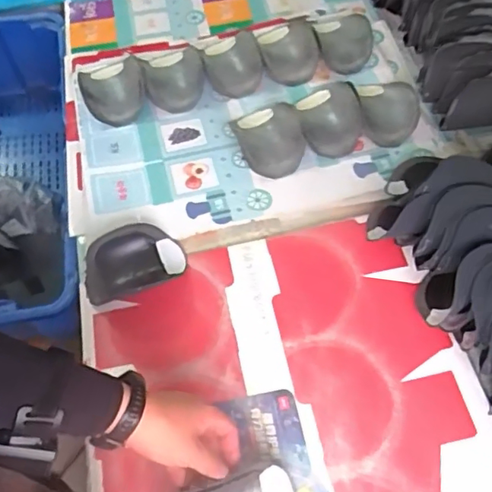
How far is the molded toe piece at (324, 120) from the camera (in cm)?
89.5
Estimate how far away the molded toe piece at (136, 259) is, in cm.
73.9
